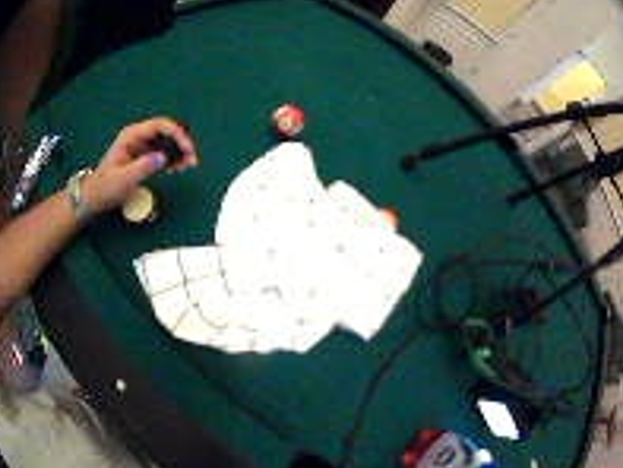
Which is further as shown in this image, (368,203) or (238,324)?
(368,203)

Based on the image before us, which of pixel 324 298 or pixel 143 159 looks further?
pixel 324 298

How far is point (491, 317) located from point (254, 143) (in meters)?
0.597

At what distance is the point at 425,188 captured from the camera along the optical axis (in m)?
0.506

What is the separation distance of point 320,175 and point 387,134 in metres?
0.233

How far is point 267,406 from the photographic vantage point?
28.1cm

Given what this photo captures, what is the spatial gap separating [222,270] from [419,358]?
14.13 inches

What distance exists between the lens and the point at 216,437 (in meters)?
0.222

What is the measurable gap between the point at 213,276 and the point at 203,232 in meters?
0.073

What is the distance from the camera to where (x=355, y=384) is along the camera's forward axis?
32.0cm

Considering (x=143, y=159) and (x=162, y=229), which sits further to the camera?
(x=162, y=229)

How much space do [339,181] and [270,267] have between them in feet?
0.726

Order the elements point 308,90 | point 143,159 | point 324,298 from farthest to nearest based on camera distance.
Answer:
point 308,90 → point 324,298 → point 143,159

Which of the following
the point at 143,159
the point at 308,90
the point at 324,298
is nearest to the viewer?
the point at 143,159

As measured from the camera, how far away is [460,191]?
542mm

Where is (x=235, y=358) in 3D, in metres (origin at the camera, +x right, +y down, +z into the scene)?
(-0.107, 0.172, 0.297)

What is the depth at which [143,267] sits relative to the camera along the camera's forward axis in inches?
11.77

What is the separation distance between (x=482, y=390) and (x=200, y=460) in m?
0.506

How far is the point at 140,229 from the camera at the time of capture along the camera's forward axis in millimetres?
321

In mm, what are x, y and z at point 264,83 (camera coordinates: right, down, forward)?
(-111, -359, 513)

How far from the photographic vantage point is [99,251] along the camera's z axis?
29.1 centimetres

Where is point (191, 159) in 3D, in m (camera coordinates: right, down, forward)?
(-0.153, -0.098, 0.283)

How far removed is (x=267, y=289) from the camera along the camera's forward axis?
0.309 meters
